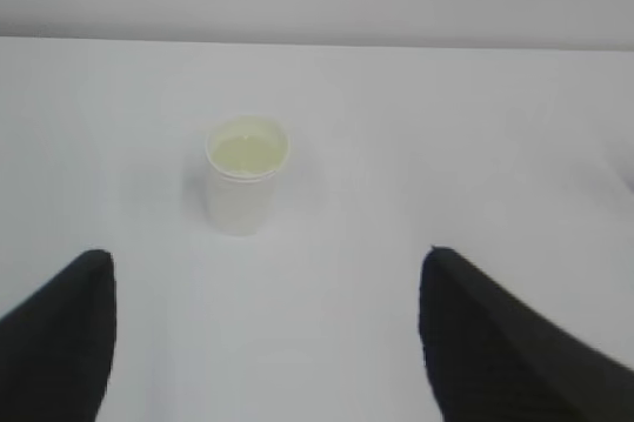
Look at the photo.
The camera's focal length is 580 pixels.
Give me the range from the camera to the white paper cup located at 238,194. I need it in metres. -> 0.453m or so.
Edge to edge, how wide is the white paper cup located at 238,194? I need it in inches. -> Somewhere near 2.1in.
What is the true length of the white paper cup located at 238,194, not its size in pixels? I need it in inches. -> Maybe 3.9in.
